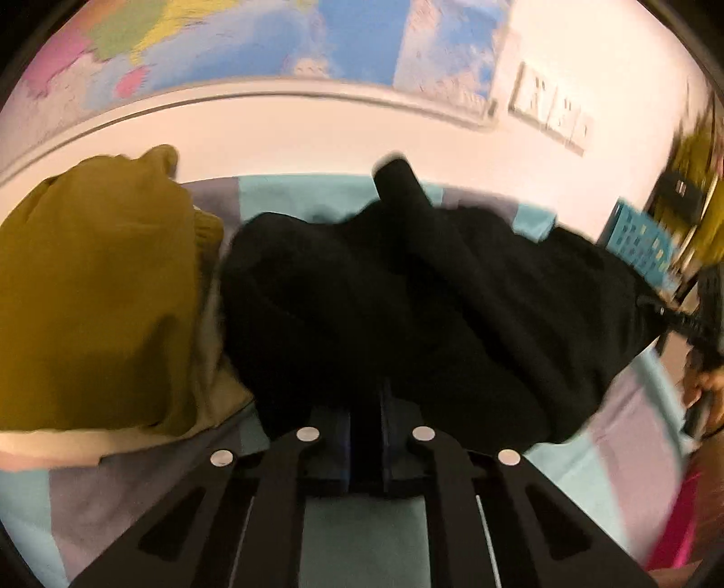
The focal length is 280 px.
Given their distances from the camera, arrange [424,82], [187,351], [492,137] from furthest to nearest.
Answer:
[492,137]
[424,82]
[187,351]

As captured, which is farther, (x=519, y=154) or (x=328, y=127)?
(x=519, y=154)

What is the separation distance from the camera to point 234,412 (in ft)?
0.462

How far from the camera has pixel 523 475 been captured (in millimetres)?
55

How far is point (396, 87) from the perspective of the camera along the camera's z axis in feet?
0.760

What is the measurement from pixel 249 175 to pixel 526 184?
17.25 inches

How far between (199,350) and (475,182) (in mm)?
407

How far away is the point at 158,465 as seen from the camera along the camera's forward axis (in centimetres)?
11.1

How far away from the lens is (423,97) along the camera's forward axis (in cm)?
24.6

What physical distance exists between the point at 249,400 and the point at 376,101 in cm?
30.9

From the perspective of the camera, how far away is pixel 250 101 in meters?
0.201

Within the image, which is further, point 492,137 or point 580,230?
point 580,230

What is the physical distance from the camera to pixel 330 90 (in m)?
0.218

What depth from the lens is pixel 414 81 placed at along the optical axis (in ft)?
0.748

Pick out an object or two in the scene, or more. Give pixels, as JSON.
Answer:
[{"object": "map", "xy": [249, 40]}, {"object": "large black garment", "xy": [407, 294]}, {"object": "folded mustard garment", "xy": [99, 294]}]

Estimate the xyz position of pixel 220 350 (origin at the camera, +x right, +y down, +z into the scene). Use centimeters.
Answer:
(-8.5, 2.3, 15.2)

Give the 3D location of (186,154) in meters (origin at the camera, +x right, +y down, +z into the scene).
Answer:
(-0.187, -0.167, 0.216)

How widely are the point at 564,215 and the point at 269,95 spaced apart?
616 millimetres
